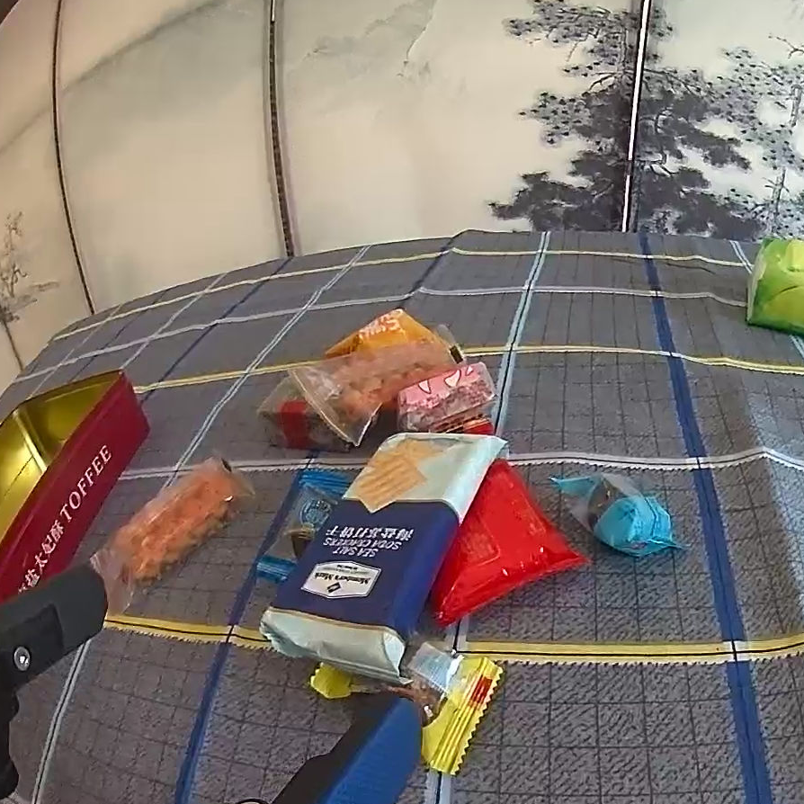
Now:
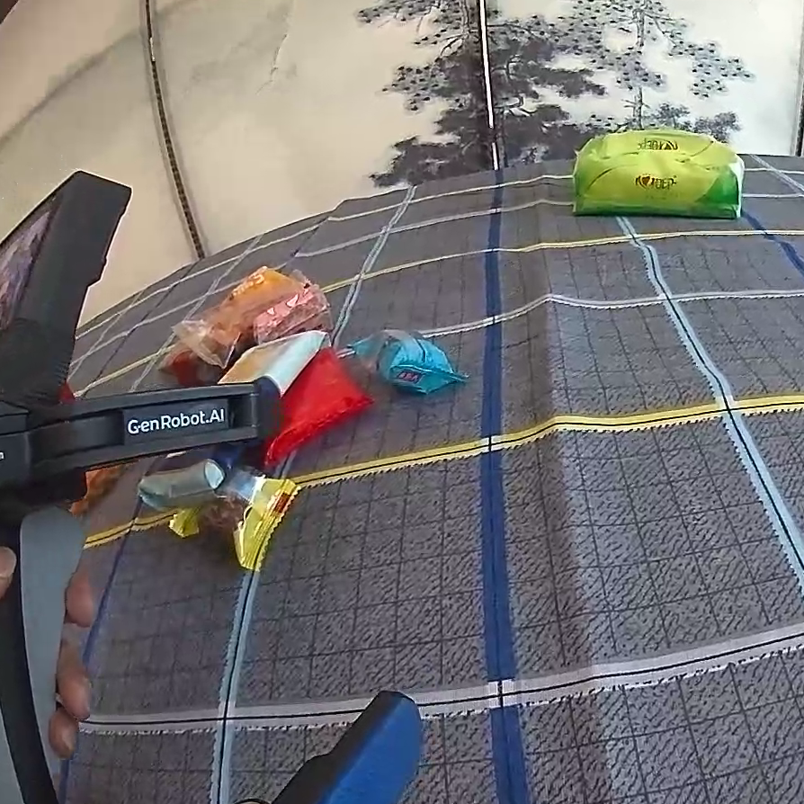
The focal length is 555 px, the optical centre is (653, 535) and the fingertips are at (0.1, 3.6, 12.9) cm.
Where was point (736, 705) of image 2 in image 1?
out of view
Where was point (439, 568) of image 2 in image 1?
out of view
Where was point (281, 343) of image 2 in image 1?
[447, 443]
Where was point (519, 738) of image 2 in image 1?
out of view
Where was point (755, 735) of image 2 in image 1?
out of view
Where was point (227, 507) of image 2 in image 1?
[412, 694]
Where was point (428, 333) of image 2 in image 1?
[621, 462]
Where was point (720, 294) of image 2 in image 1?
out of view
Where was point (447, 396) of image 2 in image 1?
[665, 566]
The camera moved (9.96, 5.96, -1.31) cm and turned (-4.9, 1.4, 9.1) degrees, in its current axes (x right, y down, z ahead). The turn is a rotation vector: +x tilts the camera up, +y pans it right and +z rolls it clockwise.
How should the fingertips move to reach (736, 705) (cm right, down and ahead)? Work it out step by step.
Same point in image 1: out of view, so can't triangulate
Depth ≈ 15.7 cm
Right of the camera ≈ 2.4 cm
Down from the camera ≈ 5.0 cm
From the fingertips = (right, down, depth) − fingertips = (2.4, 5.0, 15.7) − (0.1, 3.6, 12.9) = (2.3, 1.4, 2.8) cm
Between the fingers? no
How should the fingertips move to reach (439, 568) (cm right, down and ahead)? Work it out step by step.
Same point in image 1: out of view, so can't triangulate
Depth ≈ 18.5 cm
Right of the camera ≈ -7.6 cm
Down from the camera ≈ 1.2 cm
From the fingertips = (right, down, depth) − fingertips = (-7.6, 1.2, 18.5) − (0.1, 3.6, 12.9) = (-7.7, -2.4, 5.6) cm
Between the fingers? no
